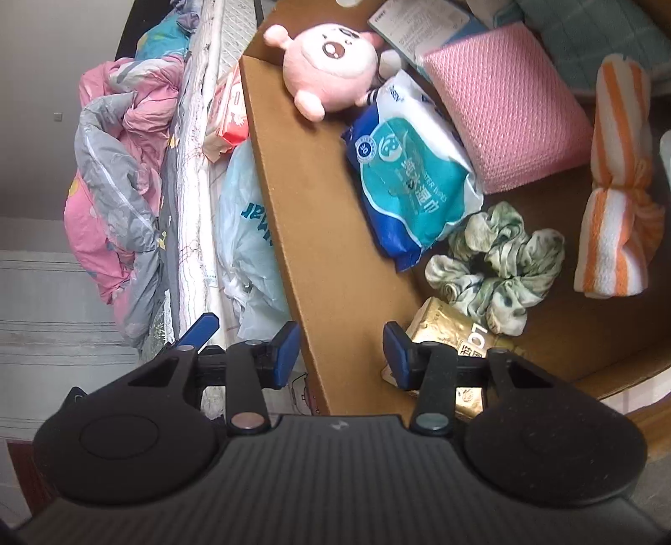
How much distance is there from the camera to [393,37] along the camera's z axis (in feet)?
0.78

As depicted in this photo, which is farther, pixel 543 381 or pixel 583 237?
pixel 583 237

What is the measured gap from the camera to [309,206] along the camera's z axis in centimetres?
21.4

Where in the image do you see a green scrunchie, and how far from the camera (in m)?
(498,268), 0.169 m

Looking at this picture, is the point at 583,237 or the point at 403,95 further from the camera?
the point at 403,95

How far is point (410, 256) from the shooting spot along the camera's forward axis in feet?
0.71

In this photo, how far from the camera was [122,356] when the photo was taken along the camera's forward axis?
7.150 feet

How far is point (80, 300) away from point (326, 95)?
9.819ft

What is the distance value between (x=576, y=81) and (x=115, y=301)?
5.394 feet

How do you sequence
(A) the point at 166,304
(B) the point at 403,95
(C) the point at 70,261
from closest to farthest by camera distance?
(B) the point at 403,95 < (A) the point at 166,304 < (C) the point at 70,261

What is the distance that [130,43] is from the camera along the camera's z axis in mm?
1262

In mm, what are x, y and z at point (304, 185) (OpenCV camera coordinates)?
(-25, -50, 221)

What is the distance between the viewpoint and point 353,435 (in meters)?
0.05

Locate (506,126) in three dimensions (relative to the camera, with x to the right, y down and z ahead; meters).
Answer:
(0.094, -0.073, 0.149)

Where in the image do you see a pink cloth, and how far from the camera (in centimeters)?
[507, 105], 14.8 centimeters

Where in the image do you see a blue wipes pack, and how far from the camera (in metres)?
(411, 184), 0.200 metres

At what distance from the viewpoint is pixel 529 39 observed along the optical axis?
5.38 inches

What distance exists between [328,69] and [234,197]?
0.14 meters

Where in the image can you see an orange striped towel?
(615, 210)

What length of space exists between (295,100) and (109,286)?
1495mm

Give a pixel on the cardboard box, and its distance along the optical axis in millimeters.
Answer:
(318,252), 199 millimeters

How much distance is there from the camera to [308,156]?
0.788ft

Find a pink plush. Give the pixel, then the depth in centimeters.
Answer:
(331, 63), 22.8 centimeters
